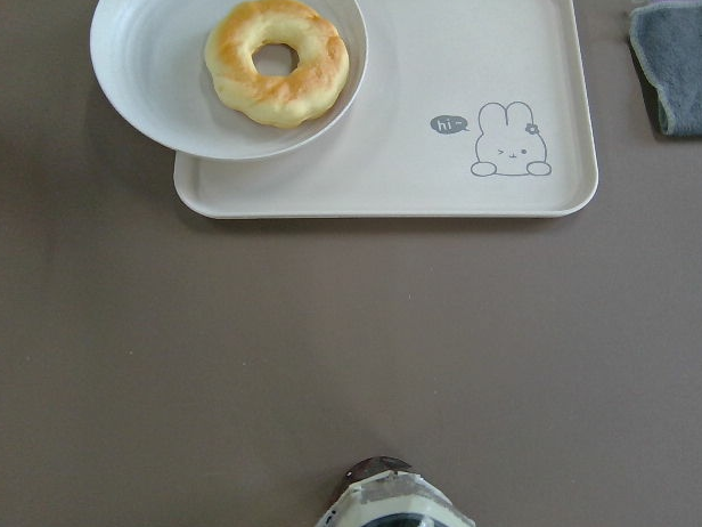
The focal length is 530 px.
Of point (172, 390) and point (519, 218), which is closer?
point (172, 390)

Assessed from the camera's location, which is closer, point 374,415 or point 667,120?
point 374,415

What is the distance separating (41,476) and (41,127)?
25.4cm

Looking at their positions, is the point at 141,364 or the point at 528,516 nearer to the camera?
the point at 528,516

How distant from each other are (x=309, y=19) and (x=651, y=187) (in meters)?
0.283

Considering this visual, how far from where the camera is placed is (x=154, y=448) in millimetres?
341

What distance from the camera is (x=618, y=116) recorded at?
1.332 ft

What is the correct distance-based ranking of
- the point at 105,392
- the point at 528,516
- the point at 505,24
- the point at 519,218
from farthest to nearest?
the point at 505,24, the point at 519,218, the point at 105,392, the point at 528,516

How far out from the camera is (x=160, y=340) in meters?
0.360

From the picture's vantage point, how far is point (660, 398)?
0.348m

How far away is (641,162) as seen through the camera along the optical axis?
1.296 feet

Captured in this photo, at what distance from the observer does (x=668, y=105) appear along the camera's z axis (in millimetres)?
394

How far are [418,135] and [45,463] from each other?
0.342 m

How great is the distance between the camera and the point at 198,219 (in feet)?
1.262

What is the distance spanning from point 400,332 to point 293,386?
0.081 meters

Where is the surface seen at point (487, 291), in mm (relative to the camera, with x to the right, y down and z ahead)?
(95, 20, 368)

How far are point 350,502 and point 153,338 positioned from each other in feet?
0.718

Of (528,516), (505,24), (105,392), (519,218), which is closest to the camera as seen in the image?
(528,516)

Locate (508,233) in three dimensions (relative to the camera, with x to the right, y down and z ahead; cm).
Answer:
(11.4, -2.2, 38.0)

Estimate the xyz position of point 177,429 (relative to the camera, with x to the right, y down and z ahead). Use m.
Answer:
(-0.113, 0.108, 0.344)

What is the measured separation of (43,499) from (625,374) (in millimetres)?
385

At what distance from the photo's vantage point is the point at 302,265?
1.229ft

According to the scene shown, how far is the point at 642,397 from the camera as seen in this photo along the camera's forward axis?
0.348 metres
